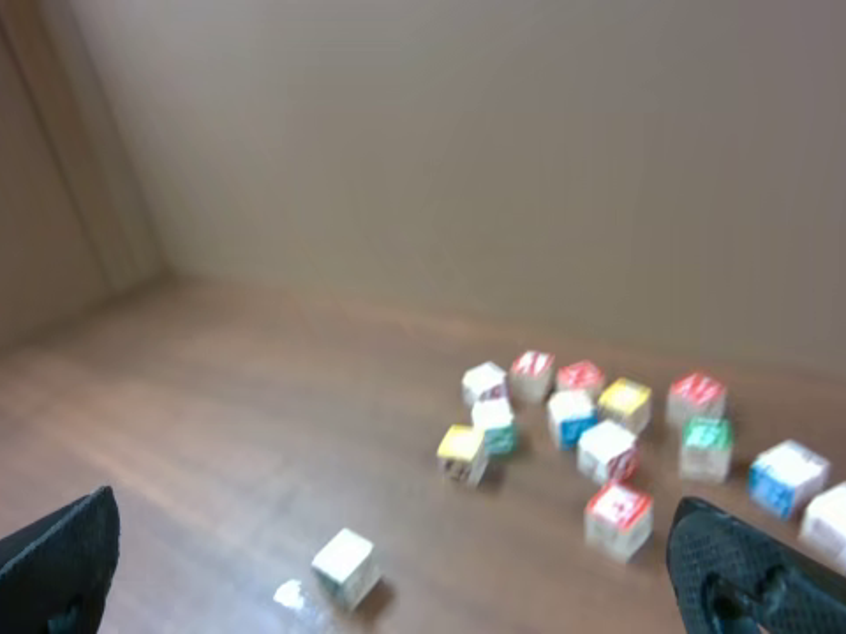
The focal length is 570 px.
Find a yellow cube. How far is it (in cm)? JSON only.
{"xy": [624, 398], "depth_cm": 46.4}
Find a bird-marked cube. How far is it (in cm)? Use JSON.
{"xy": [617, 513], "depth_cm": 36.7}
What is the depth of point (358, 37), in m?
0.600
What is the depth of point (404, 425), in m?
0.535
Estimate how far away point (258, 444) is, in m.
0.547
